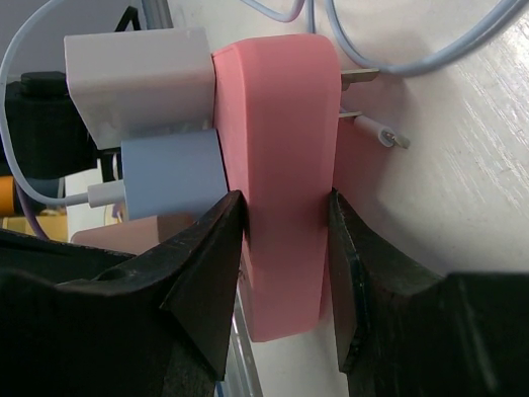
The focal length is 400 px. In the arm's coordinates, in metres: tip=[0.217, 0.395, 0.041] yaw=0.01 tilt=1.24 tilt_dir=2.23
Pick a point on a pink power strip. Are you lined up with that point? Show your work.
Pink power strip: pixel (276, 185)
Where the gripper would land if it went straight down: (346, 196)
Offset right in the image ≈ 0.016 m (measured parallel to the ground, though from here the point appears left of the landing spot)
Offset up in the image ≈ 0.008 m
Image right, in the arm's axes = (cos(yaw), sin(yaw)) = (cos(0.01), sin(0.01)) = (1.000, 0.010)
Image up, in the arm's axes = (-sin(yaw), cos(yaw)) = (-0.010, 1.000)
Move = offset right × image right + offset up × image up = 0.016 × (1.000, 0.010) + 0.008 × (-0.010, 1.000) = (0.016, 0.008) m
New position = tip + move = (0.217, 0.395) + (0.016, 0.008) = (0.233, 0.403) m
Length of the move = √(0.016² + 0.008²) = 0.018 m
Lined up (within 0.02 m)? 0.018 < 0.02, so yes
